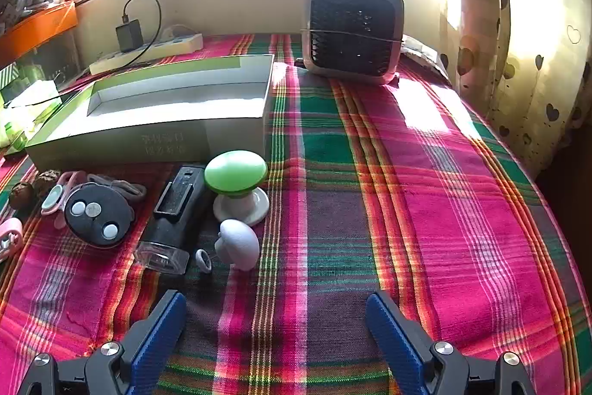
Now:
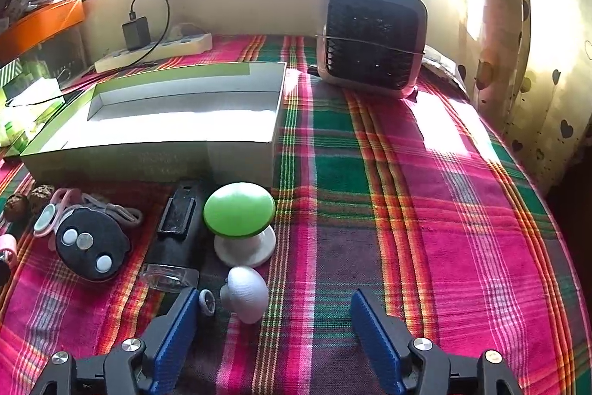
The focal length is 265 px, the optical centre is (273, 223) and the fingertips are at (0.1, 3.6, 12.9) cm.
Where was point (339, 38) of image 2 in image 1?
[322, 31]
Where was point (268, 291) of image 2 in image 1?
[264, 246]
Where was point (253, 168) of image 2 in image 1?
[247, 142]
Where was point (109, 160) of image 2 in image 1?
[112, 143]
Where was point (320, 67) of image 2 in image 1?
[306, 60]
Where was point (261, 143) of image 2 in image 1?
[254, 119]
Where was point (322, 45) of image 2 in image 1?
[307, 39]
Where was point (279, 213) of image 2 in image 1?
[271, 181]
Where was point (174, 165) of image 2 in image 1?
[174, 144]
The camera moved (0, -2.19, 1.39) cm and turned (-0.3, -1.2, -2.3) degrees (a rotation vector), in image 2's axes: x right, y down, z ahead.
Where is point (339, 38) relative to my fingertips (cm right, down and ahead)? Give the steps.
In image 1: (322, 31)
Lens distortion: too large to triangulate
Estimated depth ≈ 21.8 cm
Right of the camera ≈ 6.7 cm
Down from the camera ≈ -19.0 cm
From the fingertips = (right, down, depth) - fingertips = (6.7, -19.0, 21.8) - (0.1, 3.6, 12.9) = (6.6, -22.6, 8.9) cm
Between the fingers? no
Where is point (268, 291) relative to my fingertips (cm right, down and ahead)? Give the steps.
In image 1: (264, 246)
Lens distortion: small
Corrected for the turn = (264, 246) rotated by (0.3, 1.2, 2.3) degrees = (269, 244)
Disparity in y = 244 - 291 = -47 px
Pixels from centre = 244 - 223 = 21 px
Depth = (focal length · move down - pixels from centre · move ahead) / disparity = (265 · (-2.19) - 21 · 1.39) / (-47) = (-580.35 - 29.19) / (-47) = -609.54 / (-47) = 13.0 cm
Right of the camera = (x - centre x) · depth / focal length = (268 - 273) · 13.0 / 265 = -0.2 cm
Down from the camera = (y - centre y) · depth / focal length = (291 - 223) · 13.0 / 265 = 3.3 cm
From the fingertips = (right, down, depth) - fingertips = (-0.2, 3.3, 13.0) - (0.1, 3.6, 12.9) = (-0.3, -0.3, 0.1) cm
Between the fingers? yes
